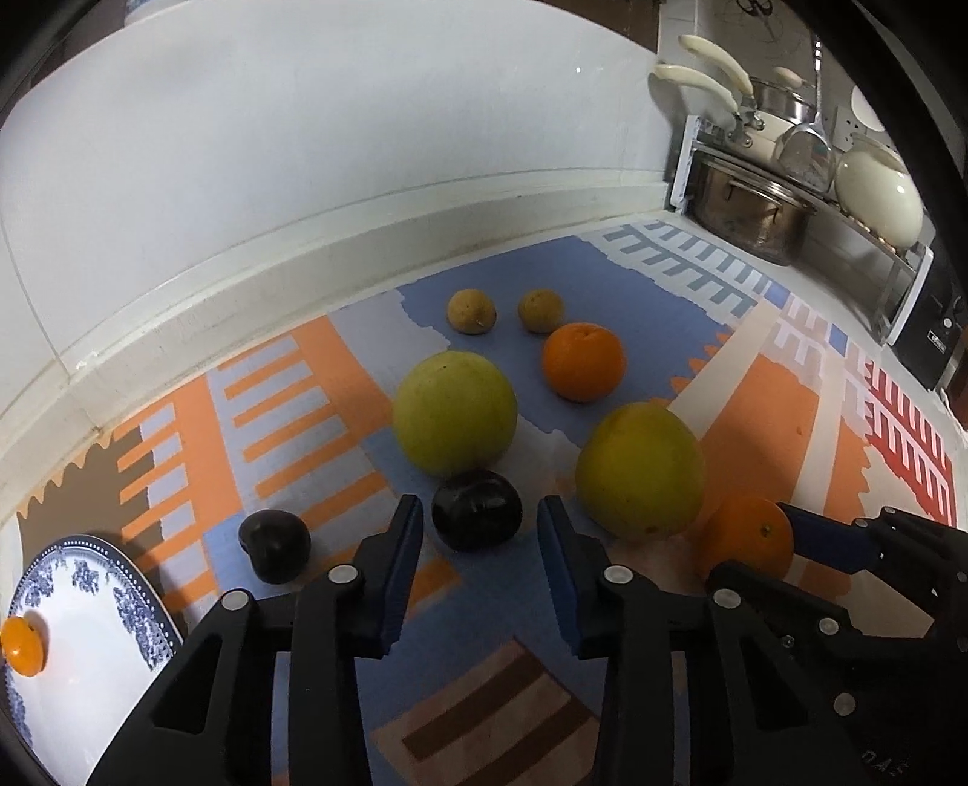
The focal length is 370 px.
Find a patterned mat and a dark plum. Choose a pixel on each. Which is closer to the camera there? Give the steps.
Patterned mat: pixel (291, 424), depth ≈ 16.4 cm
Dark plum: pixel (477, 509), depth ≈ 11.4 cm
Comparison: 11.4 < 16.4
Closer: dark plum
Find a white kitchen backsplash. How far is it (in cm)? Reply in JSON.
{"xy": [315, 139], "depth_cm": 17.1}
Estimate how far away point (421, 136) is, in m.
0.214
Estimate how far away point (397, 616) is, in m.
0.077
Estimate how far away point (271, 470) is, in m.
0.146
